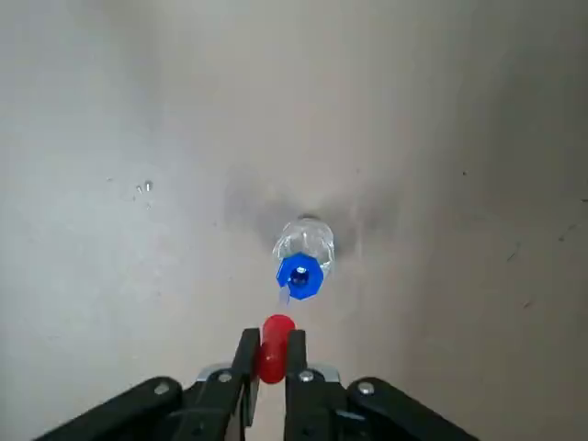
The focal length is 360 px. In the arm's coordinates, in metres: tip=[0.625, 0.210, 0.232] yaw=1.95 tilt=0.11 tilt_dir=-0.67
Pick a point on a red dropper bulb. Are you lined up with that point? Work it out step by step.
Red dropper bulb: at (275, 344)
Spot straight below the gripper: (275, 346)
Offset right in the picture ≈ 0.002 m
Offset up in the picture ≈ 0.007 m
Picture right, in the arm's axes = (cos(yaw), sin(yaw)) = (cos(1.95), sin(1.95)) = (-0.370, 0.929)
Picture up, in the arm's axes = (-sin(yaw), cos(yaw)) = (-0.929, -0.370)
Move = offset right * picture right + offset up * picture up = 0.002 * (-0.370, 0.929) + 0.007 * (-0.929, -0.370) = (-0.007, -0.001) m
Target = tip + move = (0.625, 0.210) + (-0.007, -0.001) = (0.618, 0.209) m
Distance to move = sqrt((-0.007)^2 + (-0.001)^2) = 0.007 m
Lined up (within 0.02 m)? 0.007 < 0.02, so yes
